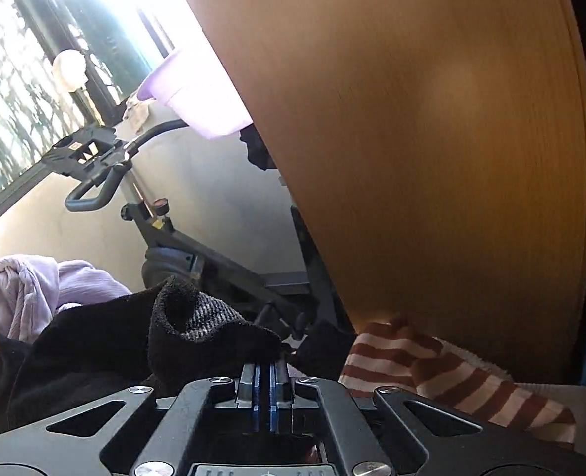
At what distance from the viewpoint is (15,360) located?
0.783ft

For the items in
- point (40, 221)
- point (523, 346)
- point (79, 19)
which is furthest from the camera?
point (79, 19)

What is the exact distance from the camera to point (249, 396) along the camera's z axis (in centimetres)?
9.5

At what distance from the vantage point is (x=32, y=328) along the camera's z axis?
27.1 cm

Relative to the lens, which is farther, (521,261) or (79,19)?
(79,19)

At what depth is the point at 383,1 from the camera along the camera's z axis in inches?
9.47

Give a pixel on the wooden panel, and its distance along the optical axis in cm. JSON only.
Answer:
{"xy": [406, 126], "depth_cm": 30.5}

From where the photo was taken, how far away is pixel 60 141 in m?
1.05

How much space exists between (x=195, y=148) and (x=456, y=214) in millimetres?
1149

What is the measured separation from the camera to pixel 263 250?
142.9cm

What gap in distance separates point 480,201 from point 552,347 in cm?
22.7

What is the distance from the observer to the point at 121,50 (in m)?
1.30

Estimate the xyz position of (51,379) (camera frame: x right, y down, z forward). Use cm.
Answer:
(-18.7, 10.7, 22.9)

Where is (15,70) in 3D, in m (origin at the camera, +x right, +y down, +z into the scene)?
(-1.068, -0.704, 1.051)

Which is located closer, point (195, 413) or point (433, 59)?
point (195, 413)

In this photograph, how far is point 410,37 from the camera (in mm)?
251

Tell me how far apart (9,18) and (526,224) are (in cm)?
178.4

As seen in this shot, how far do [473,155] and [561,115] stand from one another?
90 mm
